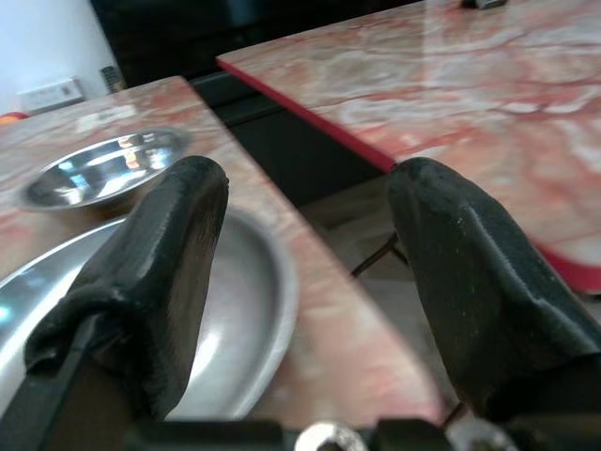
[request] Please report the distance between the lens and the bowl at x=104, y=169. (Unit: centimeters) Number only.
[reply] 35.2
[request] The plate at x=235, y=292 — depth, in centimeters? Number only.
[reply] 21.9
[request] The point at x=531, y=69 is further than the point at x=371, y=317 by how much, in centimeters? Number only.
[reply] 22.0
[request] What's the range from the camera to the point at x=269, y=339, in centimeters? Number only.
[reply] 17.1
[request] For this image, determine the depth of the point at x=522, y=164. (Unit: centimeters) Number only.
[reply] 26.5
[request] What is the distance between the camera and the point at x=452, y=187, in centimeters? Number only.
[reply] 7.2
